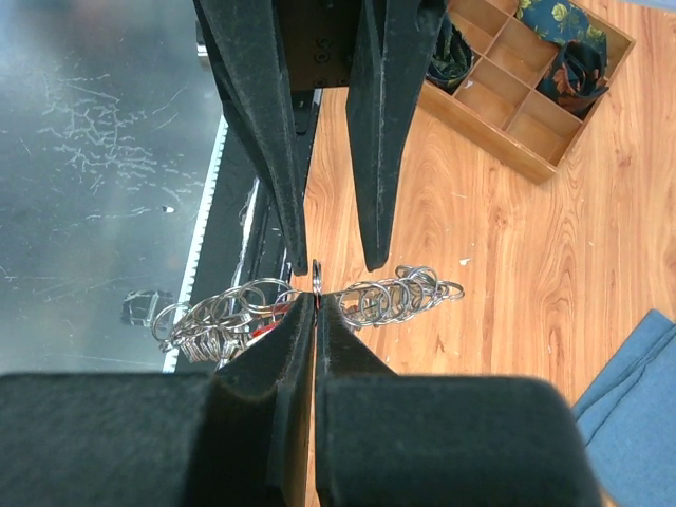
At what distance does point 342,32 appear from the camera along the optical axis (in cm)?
14.2

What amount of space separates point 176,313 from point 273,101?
44.2cm

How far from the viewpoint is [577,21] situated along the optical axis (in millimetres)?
573

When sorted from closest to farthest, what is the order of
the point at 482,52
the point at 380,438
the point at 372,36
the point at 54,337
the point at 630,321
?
1. the point at 380,438
2. the point at 372,36
3. the point at 54,337
4. the point at 630,321
5. the point at 482,52

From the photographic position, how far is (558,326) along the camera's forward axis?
548 millimetres

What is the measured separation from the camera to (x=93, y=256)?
19.98 inches

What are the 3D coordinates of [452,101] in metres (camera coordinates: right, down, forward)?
(0.158, -0.200, 0.549)

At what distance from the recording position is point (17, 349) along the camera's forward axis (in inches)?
18.86

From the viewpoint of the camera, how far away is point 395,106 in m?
0.121

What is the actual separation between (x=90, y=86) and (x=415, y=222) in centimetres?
47.9

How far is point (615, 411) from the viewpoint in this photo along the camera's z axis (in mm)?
512

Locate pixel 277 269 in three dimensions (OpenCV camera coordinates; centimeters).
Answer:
(-7.4, 2.4, 52.9)

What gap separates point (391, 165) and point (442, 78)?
0.475 m

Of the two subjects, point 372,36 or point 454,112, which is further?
point 454,112

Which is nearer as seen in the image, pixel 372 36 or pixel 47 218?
pixel 372 36

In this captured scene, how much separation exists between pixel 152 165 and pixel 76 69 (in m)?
0.177

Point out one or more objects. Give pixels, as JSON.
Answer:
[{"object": "large silvery chain-like metal keyring", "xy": [402, 294]}]

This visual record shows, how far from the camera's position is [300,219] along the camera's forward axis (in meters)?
0.132
